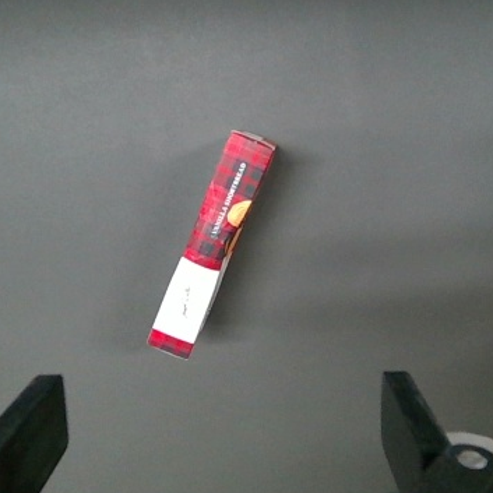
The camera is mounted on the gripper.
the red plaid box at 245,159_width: 1.7 inches
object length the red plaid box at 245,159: 8.7 inches
